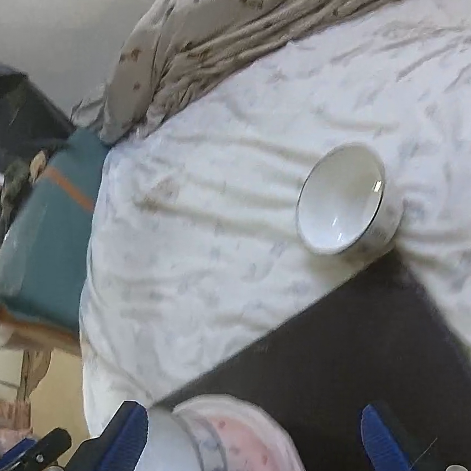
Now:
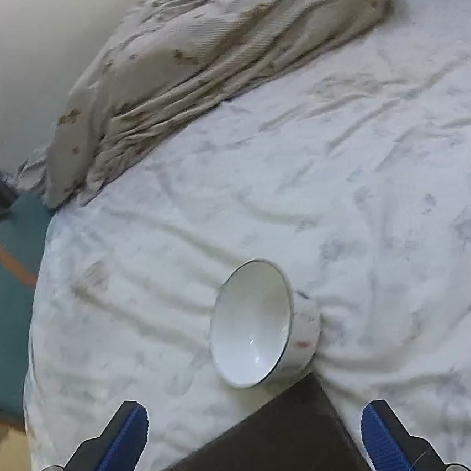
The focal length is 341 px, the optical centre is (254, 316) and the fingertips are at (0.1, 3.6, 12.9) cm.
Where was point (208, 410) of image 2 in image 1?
[289, 289]
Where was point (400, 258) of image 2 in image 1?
[469, 156]
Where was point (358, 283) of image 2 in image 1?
[433, 174]
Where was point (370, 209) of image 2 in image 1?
[441, 120]
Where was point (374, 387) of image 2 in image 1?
[455, 253]
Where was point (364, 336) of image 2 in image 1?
[443, 213]
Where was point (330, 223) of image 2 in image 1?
[404, 130]
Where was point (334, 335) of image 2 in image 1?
[415, 215]
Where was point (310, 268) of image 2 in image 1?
[389, 163]
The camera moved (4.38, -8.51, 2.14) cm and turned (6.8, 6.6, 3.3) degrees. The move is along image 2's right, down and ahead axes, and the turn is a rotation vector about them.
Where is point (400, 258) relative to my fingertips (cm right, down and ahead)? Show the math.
Match in image 1: (469, 156)
Lens distortion: too large to triangulate
Depth ≈ 28.0 cm
Right of the camera ≈ 12.9 cm
Down from the camera ≈ -5.2 cm
Offset = (right, down, depth) − fingertips = (12.9, -5.2, 28.0) − (0.1, 3.6, 12.9) = (12.8, -8.8, 15.1) cm
Is that point where the fingertips would close? no
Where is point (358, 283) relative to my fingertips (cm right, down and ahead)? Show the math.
Match in image 1: (433, 174)
Lens distortion: too large to triangulate
Depth ≈ 29.6 cm
Right of the camera ≈ 9.3 cm
Down from the camera ≈ -3.0 cm
Offset = (right, down, depth) − fingertips = (9.3, -3.0, 29.6) − (0.1, 3.6, 12.9) = (9.2, -6.6, 16.7) cm
Is that point where the fingertips would close? no
